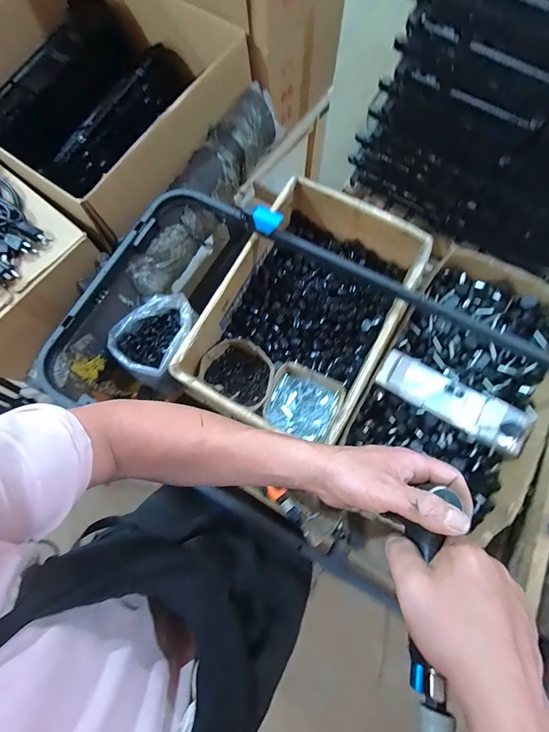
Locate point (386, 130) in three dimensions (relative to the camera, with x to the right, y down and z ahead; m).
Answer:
(0.455, -0.960, 1.318)

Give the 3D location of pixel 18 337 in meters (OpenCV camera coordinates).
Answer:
(-0.509, -0.058, 0.644)

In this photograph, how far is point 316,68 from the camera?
3.026 ft

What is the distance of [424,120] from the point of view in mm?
1252

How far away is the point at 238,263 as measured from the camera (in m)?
0.681

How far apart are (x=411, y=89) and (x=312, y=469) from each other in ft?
4.643

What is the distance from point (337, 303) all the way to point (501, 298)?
35.9 cm

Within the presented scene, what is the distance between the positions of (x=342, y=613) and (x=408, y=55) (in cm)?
164.8

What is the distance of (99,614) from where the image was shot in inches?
9.96

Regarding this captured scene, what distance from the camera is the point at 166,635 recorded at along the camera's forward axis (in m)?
0.292

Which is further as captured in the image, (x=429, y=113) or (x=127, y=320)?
(x=429, y=113)

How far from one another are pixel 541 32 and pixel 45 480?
4.503 feet

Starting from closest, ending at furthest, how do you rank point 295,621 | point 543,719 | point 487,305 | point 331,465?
point 543,719 < point 331,465 < point 295,621 < point 487,305

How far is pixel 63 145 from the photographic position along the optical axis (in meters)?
0.794

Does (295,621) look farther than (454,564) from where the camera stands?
Yes

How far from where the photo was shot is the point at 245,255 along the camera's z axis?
68.1 cm

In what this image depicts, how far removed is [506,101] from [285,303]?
93.9cm

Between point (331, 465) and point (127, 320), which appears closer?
point (331, 465)

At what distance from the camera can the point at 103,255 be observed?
664mm

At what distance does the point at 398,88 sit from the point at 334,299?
93.2 cm

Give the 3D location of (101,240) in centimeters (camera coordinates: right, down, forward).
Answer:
(-38.0, -27.5, 71.1)

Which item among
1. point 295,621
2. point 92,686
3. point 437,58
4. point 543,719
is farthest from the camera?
point 437,58

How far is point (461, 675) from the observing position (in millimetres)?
211
